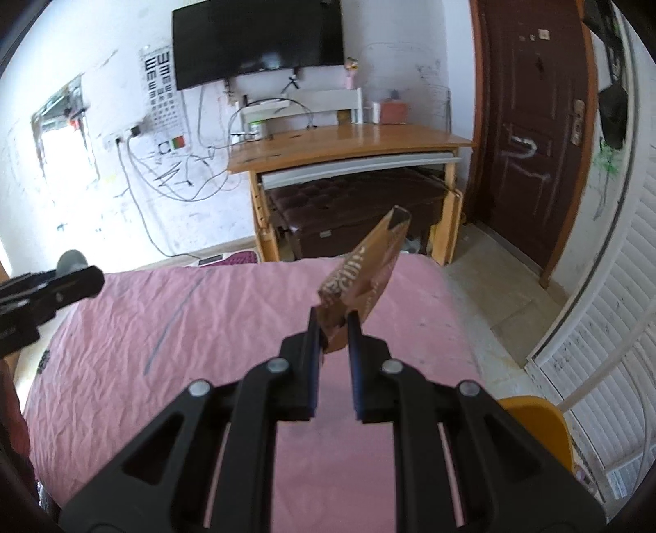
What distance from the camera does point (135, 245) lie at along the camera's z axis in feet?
4.497

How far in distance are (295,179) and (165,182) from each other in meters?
0.961

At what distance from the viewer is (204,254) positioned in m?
1.580

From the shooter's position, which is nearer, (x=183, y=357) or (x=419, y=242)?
(x=183, y=357)

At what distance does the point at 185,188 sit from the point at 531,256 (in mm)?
2239

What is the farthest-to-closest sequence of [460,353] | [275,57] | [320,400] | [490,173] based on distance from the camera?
[490,173] → [275,57] → [460,353] → [320,400]

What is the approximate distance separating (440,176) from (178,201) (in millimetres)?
1588

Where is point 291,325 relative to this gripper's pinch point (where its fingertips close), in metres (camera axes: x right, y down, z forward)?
(-0.040, 0.027, 0.104)

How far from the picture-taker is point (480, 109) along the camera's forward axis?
1267 millimetres

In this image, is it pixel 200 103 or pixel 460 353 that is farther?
pixel 200 103

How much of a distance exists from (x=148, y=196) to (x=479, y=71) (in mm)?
2284

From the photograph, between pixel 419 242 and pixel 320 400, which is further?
pixel 419 242

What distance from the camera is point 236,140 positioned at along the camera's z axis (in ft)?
3.978

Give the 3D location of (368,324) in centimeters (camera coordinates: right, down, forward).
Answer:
(3.3, 6.1, 22.7)

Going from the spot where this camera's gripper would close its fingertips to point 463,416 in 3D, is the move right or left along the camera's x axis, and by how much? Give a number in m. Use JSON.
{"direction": "right", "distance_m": 0.036}

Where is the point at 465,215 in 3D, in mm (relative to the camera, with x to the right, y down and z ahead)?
(993, -323, 1694)

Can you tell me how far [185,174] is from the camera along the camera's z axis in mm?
1264

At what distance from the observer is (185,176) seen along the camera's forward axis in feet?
4.163

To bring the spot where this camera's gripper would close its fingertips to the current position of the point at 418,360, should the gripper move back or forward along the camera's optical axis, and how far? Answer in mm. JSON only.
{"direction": "forward", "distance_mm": 62}

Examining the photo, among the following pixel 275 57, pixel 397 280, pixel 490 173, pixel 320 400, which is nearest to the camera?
pixel 320 400

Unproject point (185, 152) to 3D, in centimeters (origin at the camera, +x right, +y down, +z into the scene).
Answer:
(-85.8, -61.7, 120.2)

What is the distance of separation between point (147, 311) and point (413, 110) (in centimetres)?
181.6

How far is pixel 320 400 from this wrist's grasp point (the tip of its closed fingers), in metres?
0.084

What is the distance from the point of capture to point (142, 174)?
1156 millimetres

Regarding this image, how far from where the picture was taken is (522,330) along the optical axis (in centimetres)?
96.5

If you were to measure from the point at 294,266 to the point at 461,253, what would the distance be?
4.853 feet

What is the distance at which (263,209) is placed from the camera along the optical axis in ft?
3.221
